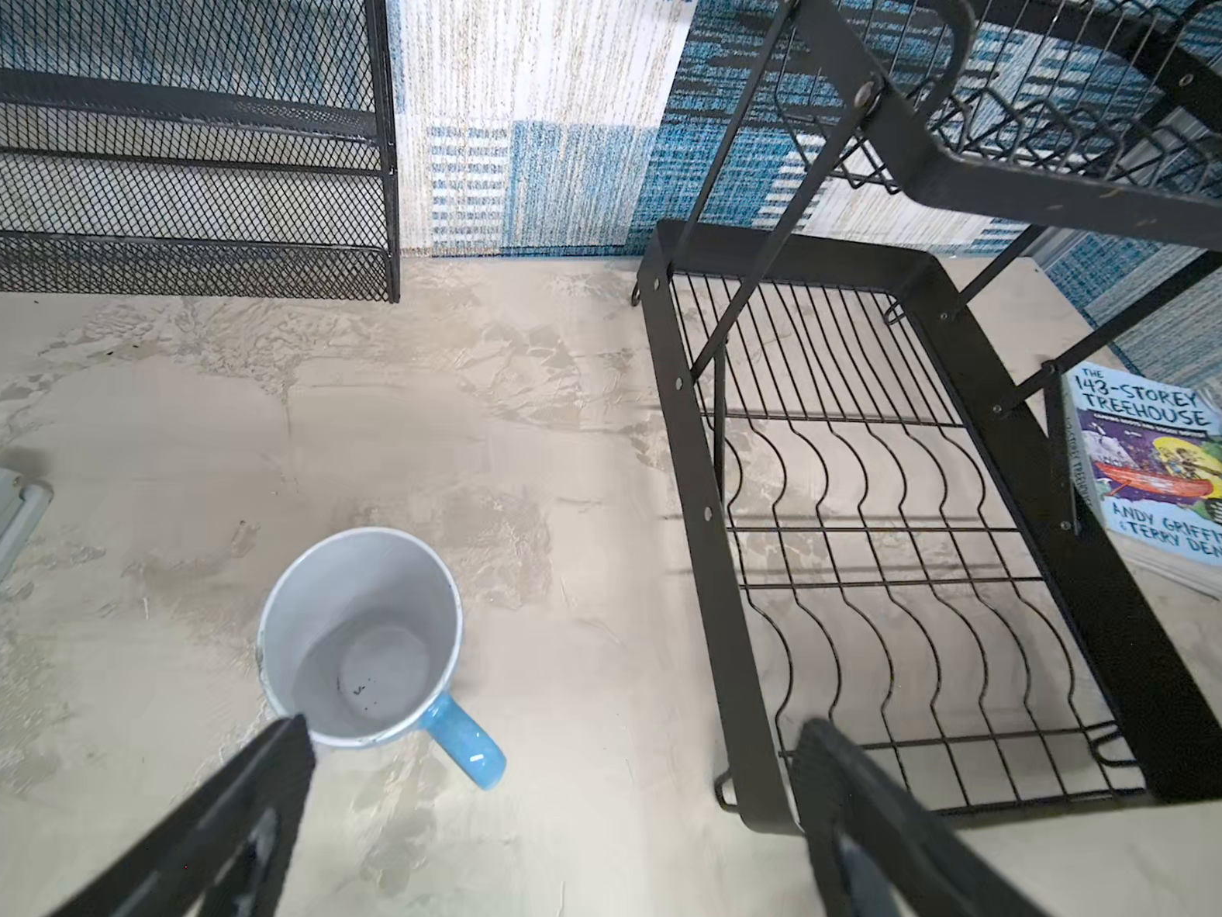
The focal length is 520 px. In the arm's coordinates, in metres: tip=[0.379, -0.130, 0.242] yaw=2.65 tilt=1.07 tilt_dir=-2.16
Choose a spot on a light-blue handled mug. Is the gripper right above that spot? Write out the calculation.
Light-blue handled mug: pixel (379, 690)
Spot straight below the gripper: (493, 791)
Gap right in the picture ≈ -0.061 m
Gap up in the picture ≈ 0.049 m
Picture right, in the arm's axes = (cos(yaw), sin(yaw)) = (cos(2.65), sin(2.65)) = (-0.882, 0.472)
Picture up, in the arm's axes = (-sin(yaw), cos(yaw)) = (-0.472, -0.882)
Move = gap right * picture right + gap up * picture up = -0.061 * (-0.882, 0.472) + 0.049 * (-0.472, -0.882) = (0.031, -0.072) m
Target = tip + move = (0.379, -0.130) + (0.031, -0.072) = (0.410, -0.202) m
Length of the move = sqrt(0.031^2 + (-0.072)^2) = 0.078 m
Lined up (within 0.02 m)? 0.078 >= 0.02, so no
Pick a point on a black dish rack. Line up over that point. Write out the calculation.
Black dish rack: pixel (922, 603)
Spot straight below the gripper: (493, 791)
Gap right in the picture ≈ 0.302 m
Gap up in the picture ≈ 0.111 m
Picture right, in the arm's axes = (cos(yaw), sin(yaw)) = (cos(2.65), sin(2.65)) = (-0.882, 0.472)
Picture up, in the arm's axes = (-sin(yaw), cos(yaw)) = (-0.472, -0.882)
Move = gap right * picture right + gap up * picture up = 0.302 * (-0.882, 0.472) + 0.111 * (-0.472, -0.882) = (-0.319, 0.045) m
Target = tip + move = (0.379, -0.130) + (-0.319, 0.045) = (0.060, -0.085) m
Length of the move = sqrt((-0.319)^2 + 0.045^2) = 0.322 m
Lined up to begin with (within 0.02 m)? 0.322 >= 0.02, so no
